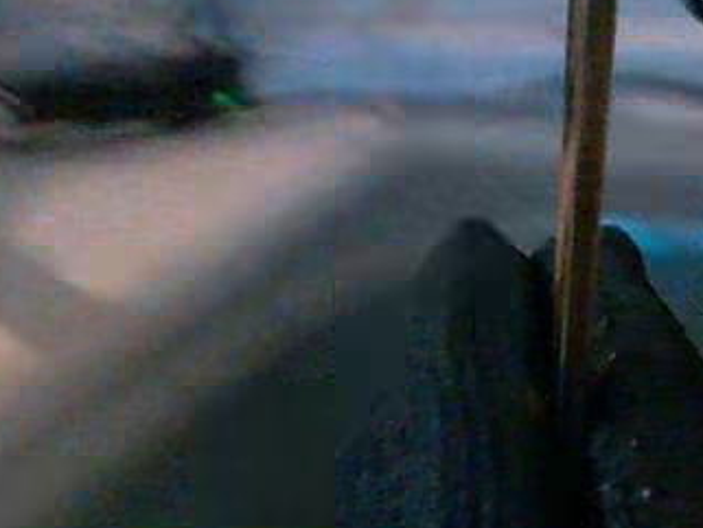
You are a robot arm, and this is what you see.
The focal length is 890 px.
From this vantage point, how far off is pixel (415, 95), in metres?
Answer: Seen from the camera, pixel (415, 95) lies at a depth of 0.439 metres.
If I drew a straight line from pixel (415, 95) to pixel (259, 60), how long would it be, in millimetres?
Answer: A straight line from pixel (415, 95) to pixel (259, 60) would be 99 millimetres long.
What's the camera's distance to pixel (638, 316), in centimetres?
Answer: The distance from the camera to pixel (638, 316) is 7.2 centimetres.
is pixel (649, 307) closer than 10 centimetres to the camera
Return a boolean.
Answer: true
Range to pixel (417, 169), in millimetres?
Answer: Pixel (417, 169) appears at a camera distance of 386 millimetres.
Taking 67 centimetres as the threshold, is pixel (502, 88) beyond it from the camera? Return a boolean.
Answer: false
